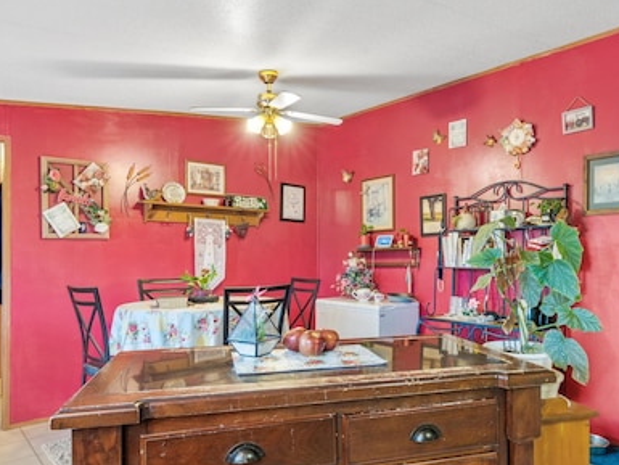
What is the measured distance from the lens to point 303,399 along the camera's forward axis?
45.7 inches

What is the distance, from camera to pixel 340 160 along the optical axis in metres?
5.19

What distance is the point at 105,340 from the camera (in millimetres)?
3327

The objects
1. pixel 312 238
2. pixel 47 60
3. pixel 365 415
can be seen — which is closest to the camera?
pixel 365 415

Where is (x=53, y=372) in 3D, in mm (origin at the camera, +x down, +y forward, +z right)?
(1119, 4030, -2007)

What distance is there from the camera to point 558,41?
3178mm

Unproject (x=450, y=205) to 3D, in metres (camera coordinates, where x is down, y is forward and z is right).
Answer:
(-0.23, 4.02, 1.20)

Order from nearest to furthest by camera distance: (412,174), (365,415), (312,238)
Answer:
(365,415)
(412,174)
(312,238)

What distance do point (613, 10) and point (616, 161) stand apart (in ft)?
2.88

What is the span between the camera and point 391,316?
400 centimetres

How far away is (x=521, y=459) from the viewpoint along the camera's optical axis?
1294 millimetres

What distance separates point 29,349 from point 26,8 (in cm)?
248

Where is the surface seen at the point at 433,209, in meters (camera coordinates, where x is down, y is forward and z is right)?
(-0.19, 4.17, 1.08)

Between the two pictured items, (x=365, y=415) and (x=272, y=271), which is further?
(x=272, y=271)

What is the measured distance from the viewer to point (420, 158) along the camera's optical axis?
432 cm

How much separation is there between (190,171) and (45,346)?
6.18 feet

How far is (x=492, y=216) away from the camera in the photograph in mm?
3588

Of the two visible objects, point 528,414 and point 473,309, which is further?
point 473,309

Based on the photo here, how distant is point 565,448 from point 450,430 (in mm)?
471

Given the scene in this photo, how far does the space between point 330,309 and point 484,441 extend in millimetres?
3159

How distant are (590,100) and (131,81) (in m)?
3.23

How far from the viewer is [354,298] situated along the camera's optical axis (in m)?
4.56
